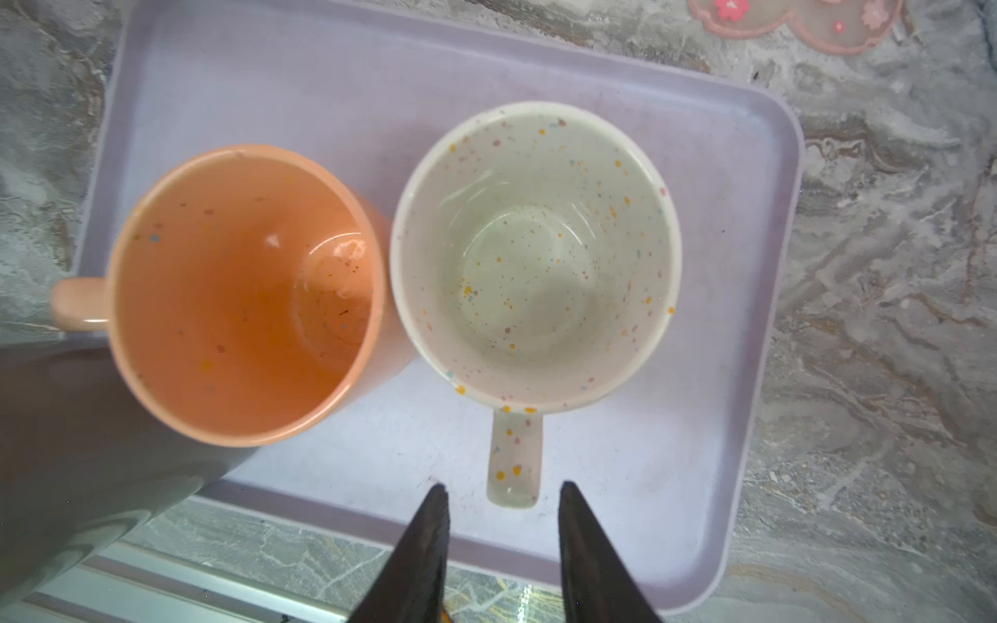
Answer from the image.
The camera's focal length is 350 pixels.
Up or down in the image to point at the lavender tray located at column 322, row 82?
Up.
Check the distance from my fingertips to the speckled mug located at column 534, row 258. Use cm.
12.7 centimeters.
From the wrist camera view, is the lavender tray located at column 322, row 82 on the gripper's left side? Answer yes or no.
Yes.
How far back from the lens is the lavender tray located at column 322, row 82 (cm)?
20.4 centimeters.
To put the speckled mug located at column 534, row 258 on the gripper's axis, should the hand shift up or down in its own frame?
Up.
